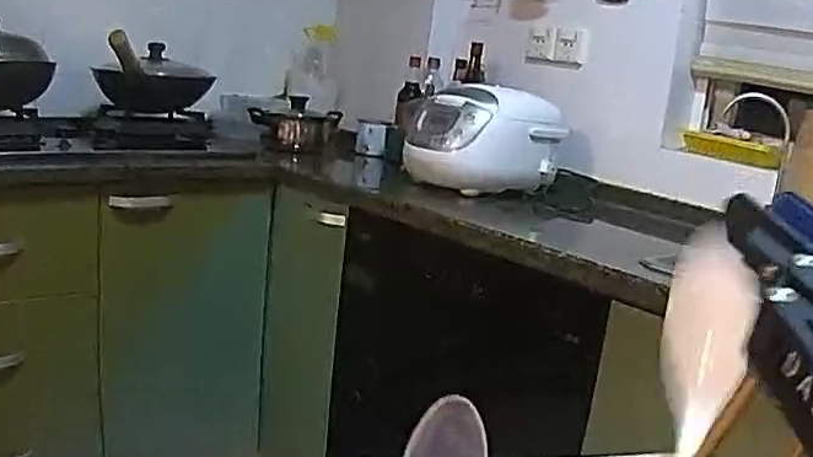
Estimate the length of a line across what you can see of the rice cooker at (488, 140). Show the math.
Actual size ≈ 30.2 cm
Opposite edges: (407, 127), (556, 152)
Apparent size = √((556 - 407)² + (152 - 127)²) = 151 px
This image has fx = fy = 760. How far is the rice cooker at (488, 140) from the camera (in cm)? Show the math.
Depth = focal length × actual size / apparent size = 760 × 30.2 / 151 = 152.0 cm
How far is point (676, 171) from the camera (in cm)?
156.3
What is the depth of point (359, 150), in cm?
196.7
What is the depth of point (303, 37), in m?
2.114
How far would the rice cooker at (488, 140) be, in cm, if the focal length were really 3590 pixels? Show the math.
Depth = focal length × actual size / apparent size = 3590 × 30.2 / 151 = 718.0 cm
